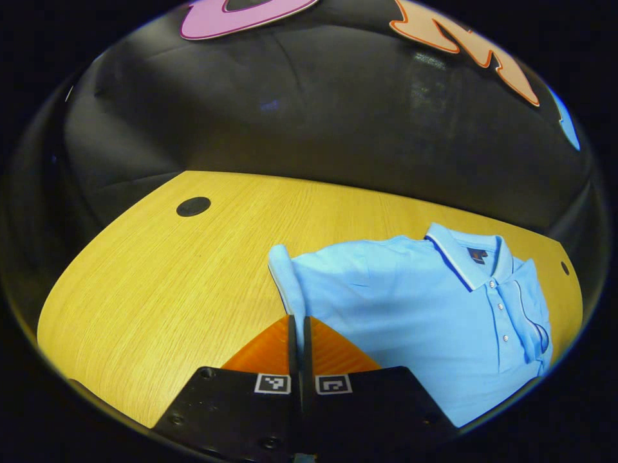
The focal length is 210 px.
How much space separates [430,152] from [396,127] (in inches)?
2.73

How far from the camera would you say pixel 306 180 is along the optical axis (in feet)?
1.103

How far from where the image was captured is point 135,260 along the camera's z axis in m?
0.175

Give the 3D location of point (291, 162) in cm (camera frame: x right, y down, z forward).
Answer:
(-2.6, -12.6, 31.1)

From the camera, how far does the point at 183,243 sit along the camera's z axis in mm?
205

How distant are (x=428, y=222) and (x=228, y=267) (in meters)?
0.278

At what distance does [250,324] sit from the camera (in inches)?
5.61

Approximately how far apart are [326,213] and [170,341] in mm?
240

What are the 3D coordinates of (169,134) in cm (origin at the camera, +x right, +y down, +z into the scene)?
(-25.8, -21.1, 27.8)

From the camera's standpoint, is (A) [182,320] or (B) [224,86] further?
(B) [224,86]

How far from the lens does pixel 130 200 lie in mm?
354

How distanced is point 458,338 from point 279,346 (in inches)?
6.30

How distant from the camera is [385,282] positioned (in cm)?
17.8

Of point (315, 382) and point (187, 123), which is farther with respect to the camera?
point (187, 123)

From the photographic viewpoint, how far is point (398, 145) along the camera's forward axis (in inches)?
10.13

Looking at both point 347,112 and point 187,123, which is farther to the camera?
point 187,123

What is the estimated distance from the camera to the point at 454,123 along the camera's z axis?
0.203 metres

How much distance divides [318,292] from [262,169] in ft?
0.845

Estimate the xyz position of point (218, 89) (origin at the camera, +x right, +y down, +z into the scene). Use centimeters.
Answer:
(-13.4, -24.7, 21.8)

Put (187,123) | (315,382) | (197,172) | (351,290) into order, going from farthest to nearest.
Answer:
(197,172) → (187,123) → (351,290) → (315,382)

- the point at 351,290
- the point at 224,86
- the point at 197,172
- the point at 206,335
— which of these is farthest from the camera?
the point at 197,172

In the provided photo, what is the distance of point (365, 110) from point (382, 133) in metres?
0.044

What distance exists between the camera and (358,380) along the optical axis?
0.199ft
